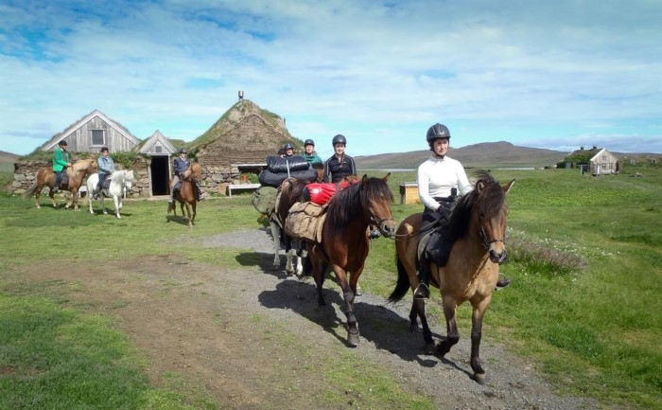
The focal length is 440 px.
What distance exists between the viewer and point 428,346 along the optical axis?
21.5 feet

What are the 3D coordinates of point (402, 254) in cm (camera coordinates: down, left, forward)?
(79, -115, 703)

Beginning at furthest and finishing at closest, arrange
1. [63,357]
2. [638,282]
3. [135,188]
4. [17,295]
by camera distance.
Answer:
[135,188], [638,282], [17,295], [63,357]

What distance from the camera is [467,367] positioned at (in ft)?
19.7

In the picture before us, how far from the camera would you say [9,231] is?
48.1 ft

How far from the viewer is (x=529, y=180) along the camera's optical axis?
36.2m

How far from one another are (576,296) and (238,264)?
7663 mm

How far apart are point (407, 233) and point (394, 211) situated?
1386 centimetres

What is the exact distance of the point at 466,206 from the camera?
5445 millimetres

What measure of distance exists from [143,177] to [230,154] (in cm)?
561

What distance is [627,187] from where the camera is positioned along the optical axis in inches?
1316

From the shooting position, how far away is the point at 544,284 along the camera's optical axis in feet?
32.2

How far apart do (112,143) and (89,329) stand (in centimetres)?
2583

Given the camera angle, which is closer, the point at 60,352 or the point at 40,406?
the point at 40,406

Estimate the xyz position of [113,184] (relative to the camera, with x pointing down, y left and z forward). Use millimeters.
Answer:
(-897, 9403, 18891)

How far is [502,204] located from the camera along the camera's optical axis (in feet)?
16.2

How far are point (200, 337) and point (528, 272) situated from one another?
8.05 m

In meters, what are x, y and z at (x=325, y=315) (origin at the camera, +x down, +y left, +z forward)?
(1.94, 0.09, 7.70)

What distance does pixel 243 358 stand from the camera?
578 cm

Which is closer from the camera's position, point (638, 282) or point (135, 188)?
point (638, 282)

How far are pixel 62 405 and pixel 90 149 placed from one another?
91.7 feet

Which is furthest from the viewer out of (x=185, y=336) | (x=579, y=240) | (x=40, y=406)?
(x=579, y=240)
